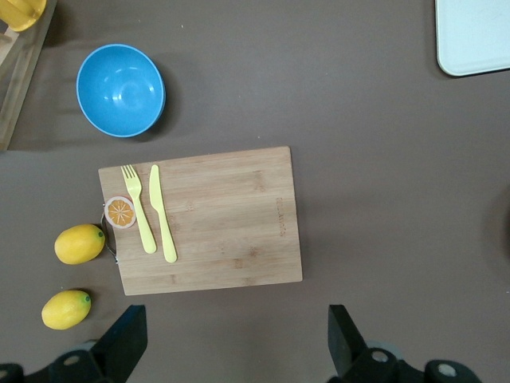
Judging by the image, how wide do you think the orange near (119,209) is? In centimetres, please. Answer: 5.4cm
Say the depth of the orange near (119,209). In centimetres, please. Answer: 53.6cm
